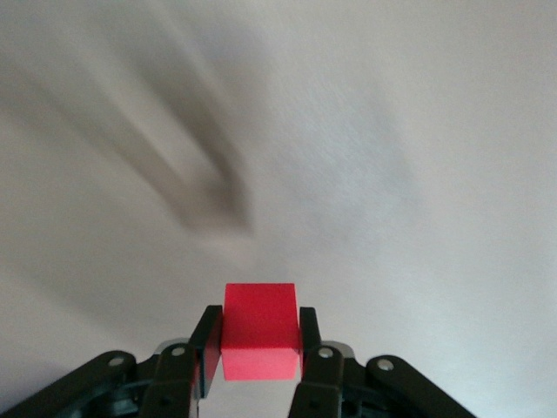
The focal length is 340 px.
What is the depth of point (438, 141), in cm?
19.4
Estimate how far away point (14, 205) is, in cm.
18.7
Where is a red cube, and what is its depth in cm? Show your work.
Location: (259, 331)
Edges: (261, 283), (261, 380)
Size in the image = 380 − 283 = 97 px
Actual size ≈ 4.4 cm
Distance from the camera = focal length × actual size / size in the image = 340 × 4.4 / 97 = 15.4 cm
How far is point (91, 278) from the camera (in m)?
0.224
